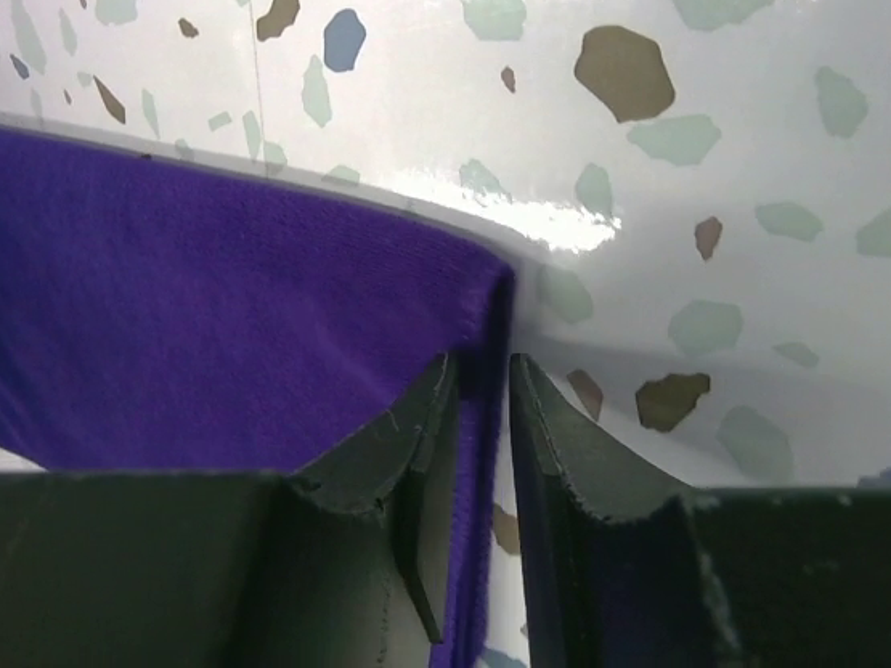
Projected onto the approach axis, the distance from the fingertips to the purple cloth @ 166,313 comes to 52 millimeters.
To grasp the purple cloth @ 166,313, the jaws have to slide left.
